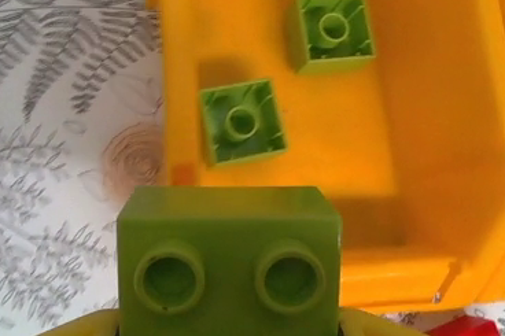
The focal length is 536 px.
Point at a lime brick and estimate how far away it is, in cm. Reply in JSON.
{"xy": [228, 279], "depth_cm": 7.9}
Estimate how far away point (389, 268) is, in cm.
19.5
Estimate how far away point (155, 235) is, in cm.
7.8
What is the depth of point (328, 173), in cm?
24.2
